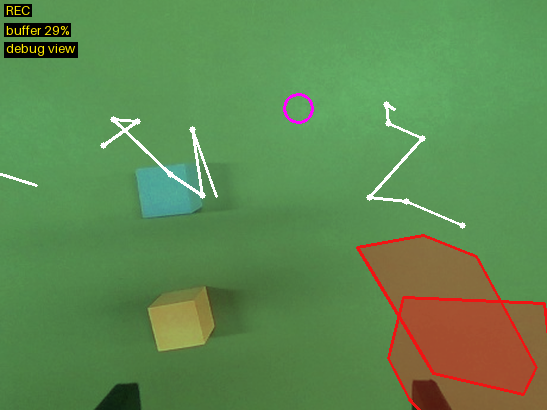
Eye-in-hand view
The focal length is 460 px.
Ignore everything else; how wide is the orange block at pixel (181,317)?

Around 3.2 inches

